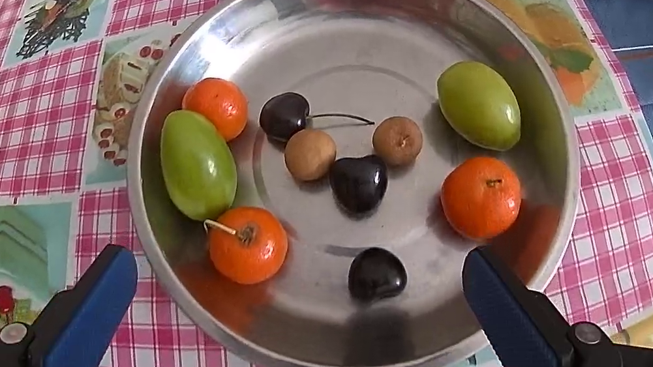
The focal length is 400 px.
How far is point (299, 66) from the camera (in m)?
0.251
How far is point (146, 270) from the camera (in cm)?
20.6
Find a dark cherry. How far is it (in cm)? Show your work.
Pixel: (376, 272)
Opposite edges: (347, 278), (404, 268)
Size in the image = √((404 − 347)² + (278 − 268)²) = 58 px
Real size ≈ 2.7 cm
Distance from the camera = focal length × real size ÷ size in the image = 400 × 2.7 ÷ 58 = 18.6 cm
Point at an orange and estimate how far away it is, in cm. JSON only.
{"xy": [481, 189], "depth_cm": 17.0}
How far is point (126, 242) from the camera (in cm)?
21.5
